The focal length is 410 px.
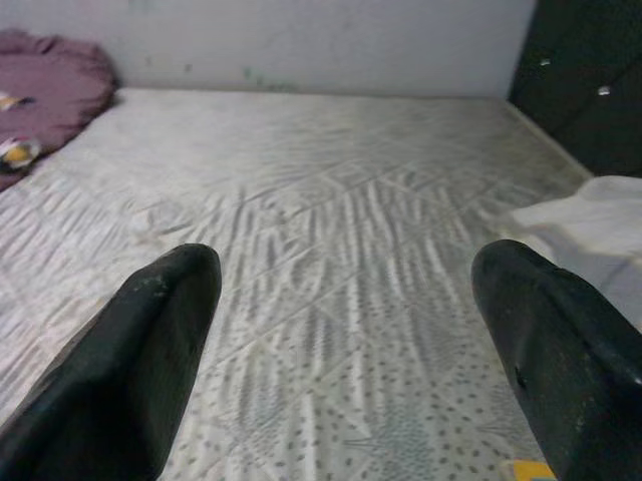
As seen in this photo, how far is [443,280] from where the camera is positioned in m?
0.63

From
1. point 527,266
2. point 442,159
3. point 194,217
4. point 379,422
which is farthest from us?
point 442,159

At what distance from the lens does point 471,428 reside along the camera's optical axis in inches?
17.42

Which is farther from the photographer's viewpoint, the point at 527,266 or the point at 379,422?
the point at 379,422

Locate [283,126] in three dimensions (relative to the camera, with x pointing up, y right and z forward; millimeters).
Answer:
(295, -106, 1062)

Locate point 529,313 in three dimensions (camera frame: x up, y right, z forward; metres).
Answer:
(-0.014, 0.039, 0.078)

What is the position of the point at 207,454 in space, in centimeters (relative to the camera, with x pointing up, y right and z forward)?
(-21.7, -11.8, 40.9)

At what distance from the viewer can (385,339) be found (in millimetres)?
534

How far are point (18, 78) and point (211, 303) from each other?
1.34 metres

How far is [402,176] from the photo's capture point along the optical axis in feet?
2.88

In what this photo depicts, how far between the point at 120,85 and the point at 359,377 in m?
1.23

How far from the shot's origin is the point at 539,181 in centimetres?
88.2

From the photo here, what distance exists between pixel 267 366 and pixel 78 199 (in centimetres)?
53.1

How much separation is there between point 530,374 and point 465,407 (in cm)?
43.6

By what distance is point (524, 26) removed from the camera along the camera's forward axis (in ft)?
3.86

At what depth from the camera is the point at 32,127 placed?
0.93 metres

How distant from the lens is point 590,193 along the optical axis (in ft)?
1.97

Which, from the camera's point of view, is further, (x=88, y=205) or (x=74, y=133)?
(x=74, y=133)

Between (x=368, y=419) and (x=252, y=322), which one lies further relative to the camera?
(x=252, y=322)

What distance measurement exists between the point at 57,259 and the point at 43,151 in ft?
1.31

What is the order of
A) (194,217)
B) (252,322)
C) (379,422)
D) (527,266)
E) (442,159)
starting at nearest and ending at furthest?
(527,266), (379,422), (252,322), (194,217), (442,159)

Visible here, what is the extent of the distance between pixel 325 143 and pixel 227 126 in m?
0.27

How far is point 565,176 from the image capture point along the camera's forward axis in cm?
90.1
